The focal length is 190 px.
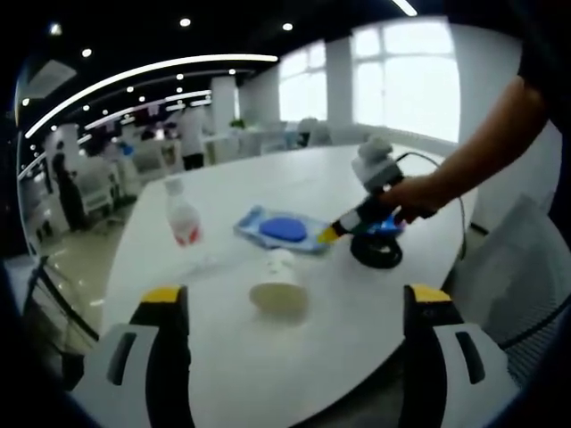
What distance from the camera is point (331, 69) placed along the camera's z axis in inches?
106.92

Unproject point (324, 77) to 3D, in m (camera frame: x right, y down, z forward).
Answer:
(0.604, -2.580, 2.994)

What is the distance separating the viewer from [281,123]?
105.91 inches

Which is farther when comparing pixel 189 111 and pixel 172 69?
pixel 172 69

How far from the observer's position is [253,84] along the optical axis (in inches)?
193.58

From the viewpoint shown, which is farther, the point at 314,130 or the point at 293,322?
the point at 314,130

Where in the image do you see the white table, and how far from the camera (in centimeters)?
(312,347), 19.5 centimeters

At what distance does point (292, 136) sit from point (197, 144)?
1.472 metres

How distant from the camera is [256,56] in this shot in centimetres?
354.7

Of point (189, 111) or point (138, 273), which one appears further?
point (189, 111)

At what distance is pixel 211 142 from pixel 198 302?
310.3cm

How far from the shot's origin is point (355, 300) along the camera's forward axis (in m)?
0.259

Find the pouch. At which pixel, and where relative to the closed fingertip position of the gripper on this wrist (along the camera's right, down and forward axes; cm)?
(284, 232), offset (-1.7, -0.2, 28.8)

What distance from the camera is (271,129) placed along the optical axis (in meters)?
2.648

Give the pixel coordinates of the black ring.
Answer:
(376, 251)

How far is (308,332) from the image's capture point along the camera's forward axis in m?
0.216

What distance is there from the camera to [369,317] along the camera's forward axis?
0.742ft

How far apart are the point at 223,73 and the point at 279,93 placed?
194.8 cm

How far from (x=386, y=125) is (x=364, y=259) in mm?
2755

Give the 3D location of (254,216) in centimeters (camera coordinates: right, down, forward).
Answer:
(-9.5, 1.5, 46.4)
